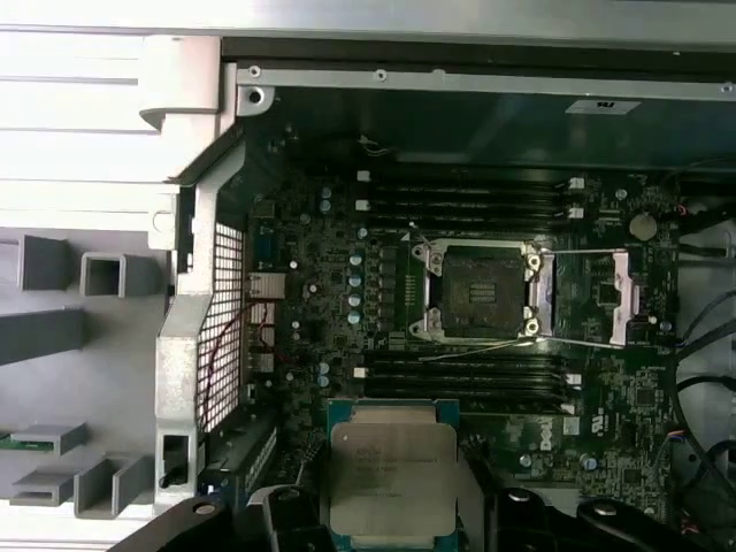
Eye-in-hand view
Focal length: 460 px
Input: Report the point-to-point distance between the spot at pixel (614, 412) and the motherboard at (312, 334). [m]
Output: 0.226 m
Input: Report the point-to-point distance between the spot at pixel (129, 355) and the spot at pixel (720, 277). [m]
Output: 0.453 m
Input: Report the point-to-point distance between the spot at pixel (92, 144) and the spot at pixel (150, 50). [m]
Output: 0.211 m
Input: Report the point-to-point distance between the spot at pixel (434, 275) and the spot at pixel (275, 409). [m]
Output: 0.148 m
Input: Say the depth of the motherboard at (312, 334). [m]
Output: 0.325 m
